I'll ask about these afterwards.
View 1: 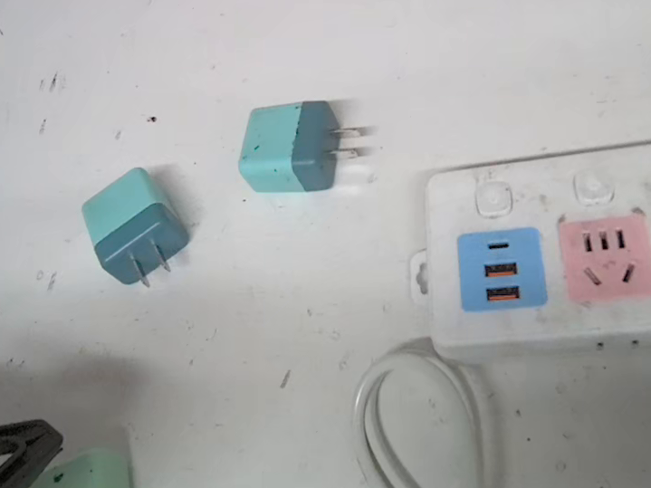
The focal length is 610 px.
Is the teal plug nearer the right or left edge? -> Left
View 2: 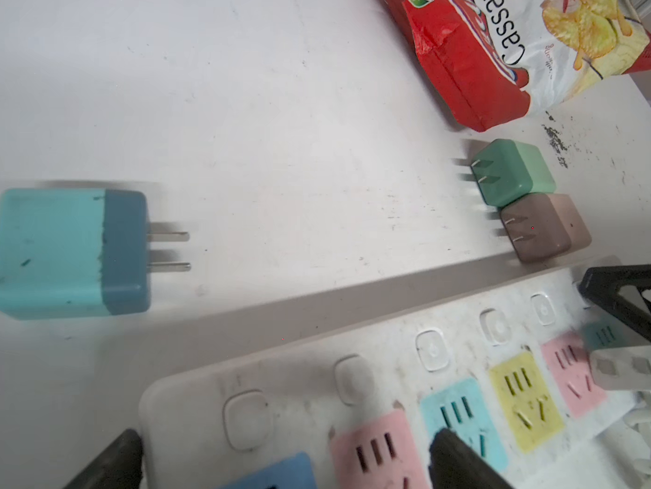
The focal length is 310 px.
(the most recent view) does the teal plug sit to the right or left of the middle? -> Right
